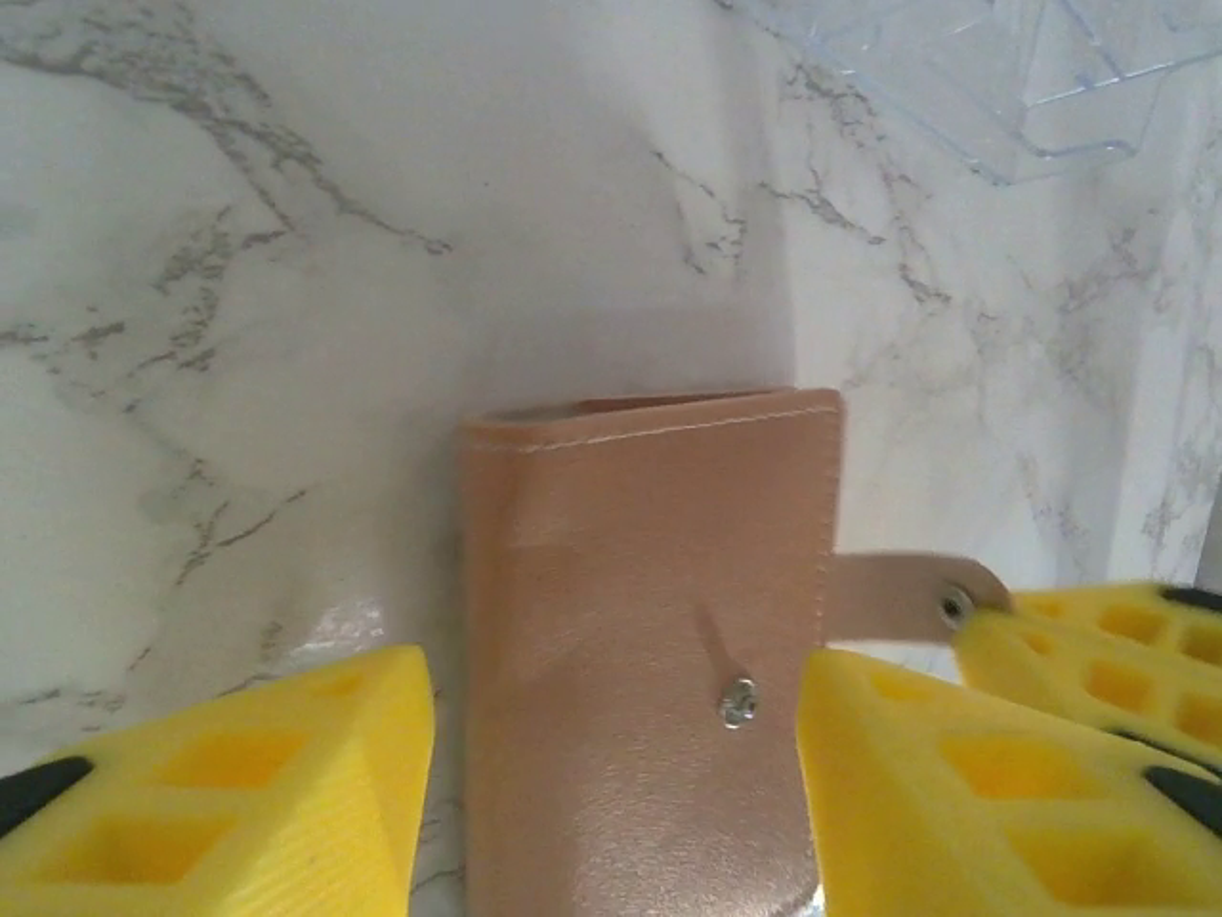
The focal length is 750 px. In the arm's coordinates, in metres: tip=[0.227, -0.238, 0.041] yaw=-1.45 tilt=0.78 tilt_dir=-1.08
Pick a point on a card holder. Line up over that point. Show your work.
Card holder: at (650, 633)
Spot straight below the gripper: (555, 651)
Offset right in the picture ≈ 0.016 m
Offset up in the picture ≈ -0.002 m
Picture right, in the arm's axes = (cos(yaw), sin(yaw)) = (cos(-1.45), sin(-1.45)) = (0.121, -0.993)
Picture up, in the arm's axes = (-sin(yaw), cos(yaw)) = (0.993, 0.121)
Move = offset right * picture right + offset up * picture up = 0.016 * (0.121, -0.993) + (-0.002) * (0.993, 0.121) = (0.000, -0.016) m
Goal = tip + move = (0.227, -0.238) + (0.000, -0.016) = (0.227, -0.254) m
Length of the move = sqrt(0.000^2 + (-0.016)^2) = 0.016 m
Lined up before moving (within 0.02 m)? 0.016 < 0.02, so yes
